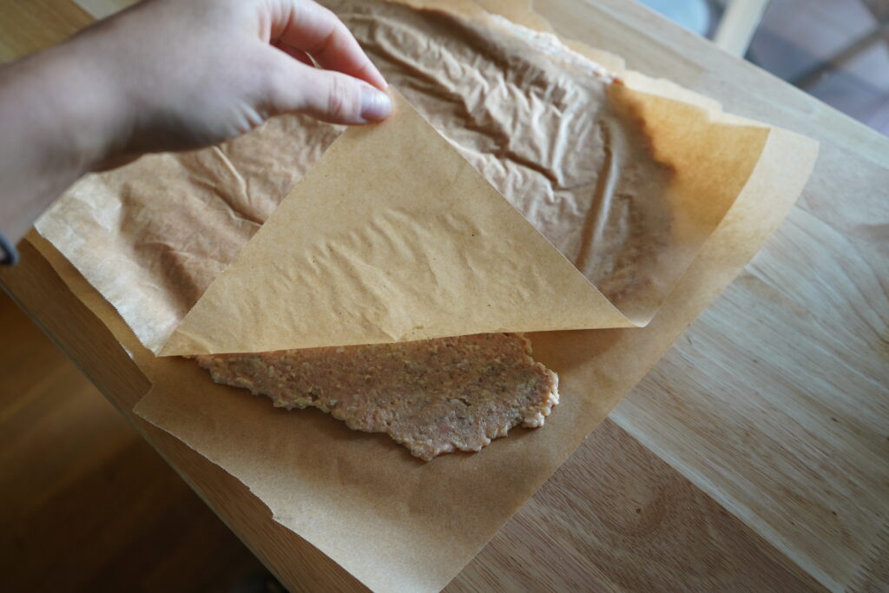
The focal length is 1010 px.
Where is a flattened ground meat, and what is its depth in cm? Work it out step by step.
Position in the image: (407, 386)
Endpoints: (199, 363), (556, 398)
Span in the image = √((556 - 199)² + (398 - 363)²) = 359 px
Actual span ≈ 18.7 cm
Depth = focal length · actual span / span in the image = 1010 · 18.7 / 359 = 52.6 cm
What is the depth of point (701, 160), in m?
0.589
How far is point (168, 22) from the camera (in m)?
0.464
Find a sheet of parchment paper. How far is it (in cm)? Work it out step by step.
Position in the image: (391, 256)
Endpoints: (214, 281), (551, 246)
Span in the image = √((551 - 214)² + (281 - 246)²) = 339 px
Actual span ≈ 17.8 cm
Depth = focal length · actual span / span in the image = 1010 · 17.8 / 339 = 53.0 cm
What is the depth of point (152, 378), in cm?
51.9
